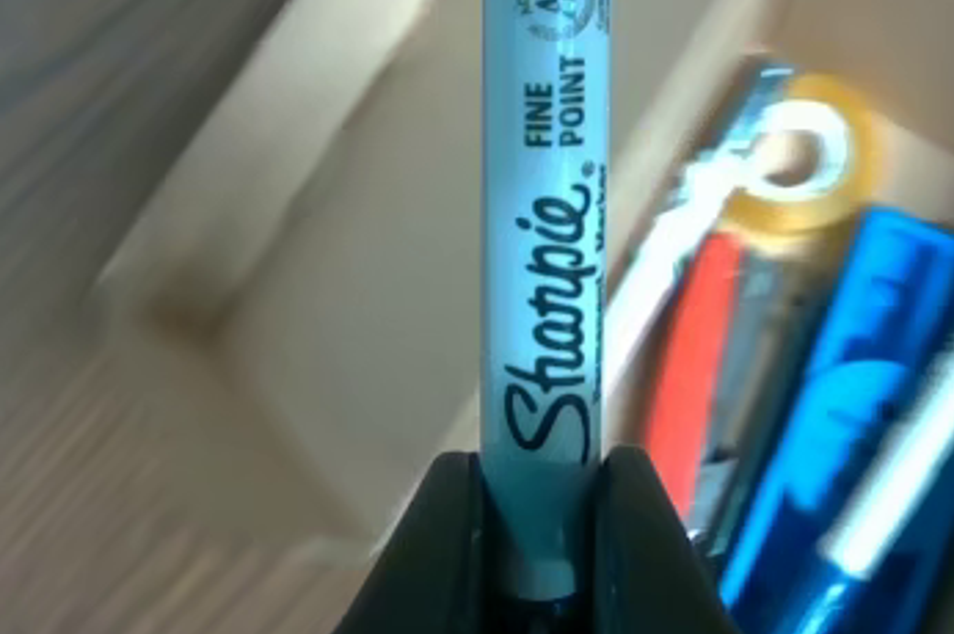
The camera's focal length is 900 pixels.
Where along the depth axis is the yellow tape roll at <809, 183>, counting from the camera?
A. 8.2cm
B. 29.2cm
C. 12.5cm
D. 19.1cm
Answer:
B
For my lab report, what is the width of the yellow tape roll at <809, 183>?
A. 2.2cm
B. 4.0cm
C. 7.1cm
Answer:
B
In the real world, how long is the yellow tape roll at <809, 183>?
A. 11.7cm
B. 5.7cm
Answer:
B
